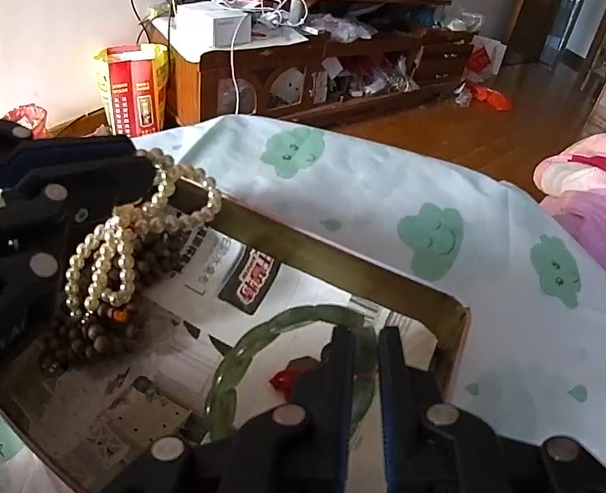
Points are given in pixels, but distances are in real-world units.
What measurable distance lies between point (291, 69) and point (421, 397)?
1.250 meters

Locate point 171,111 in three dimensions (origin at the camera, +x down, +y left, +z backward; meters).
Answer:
(-0.456, 0.464, -1.256)

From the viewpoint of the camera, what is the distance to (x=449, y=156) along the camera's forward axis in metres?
1.488

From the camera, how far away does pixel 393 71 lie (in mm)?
1534

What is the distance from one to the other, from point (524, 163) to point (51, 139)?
1.860m

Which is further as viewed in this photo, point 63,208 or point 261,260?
point 261,260

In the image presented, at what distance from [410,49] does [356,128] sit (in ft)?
1.382

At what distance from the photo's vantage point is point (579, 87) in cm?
289.1

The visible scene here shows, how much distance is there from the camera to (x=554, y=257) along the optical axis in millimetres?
243

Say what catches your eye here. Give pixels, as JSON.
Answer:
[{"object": "paper-lined box", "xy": [454, 334]}, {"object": "green bangle", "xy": [270, 360]}]

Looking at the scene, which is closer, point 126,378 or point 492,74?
point 126,378

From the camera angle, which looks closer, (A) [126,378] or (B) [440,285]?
(A) [126,378]

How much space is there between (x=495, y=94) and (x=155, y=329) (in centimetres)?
227.1

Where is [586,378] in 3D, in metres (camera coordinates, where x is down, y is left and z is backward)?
(0.081, -0.165, -0.180)

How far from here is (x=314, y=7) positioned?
1.179 meters

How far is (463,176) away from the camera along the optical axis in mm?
292

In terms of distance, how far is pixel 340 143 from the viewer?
0.302 m

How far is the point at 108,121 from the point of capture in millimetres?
1179
